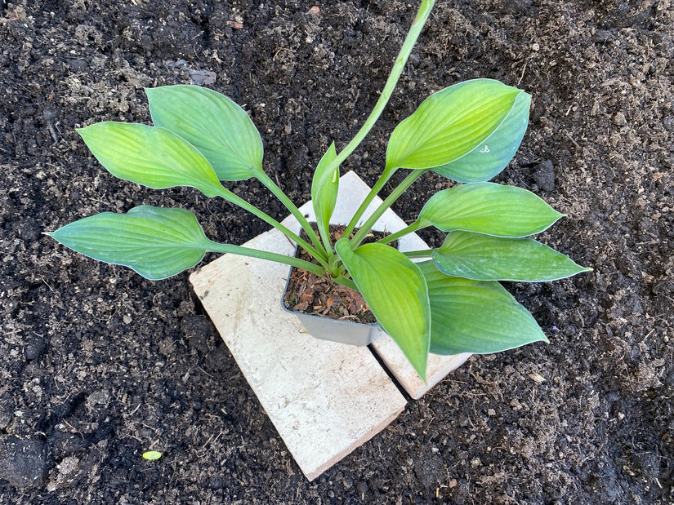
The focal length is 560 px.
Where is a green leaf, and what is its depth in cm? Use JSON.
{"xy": [140, 240], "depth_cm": 46.3}
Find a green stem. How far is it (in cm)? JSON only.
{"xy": [266, 256], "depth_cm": 49.1}
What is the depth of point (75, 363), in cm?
59.8
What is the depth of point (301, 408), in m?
0.60
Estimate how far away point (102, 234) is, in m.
0.45
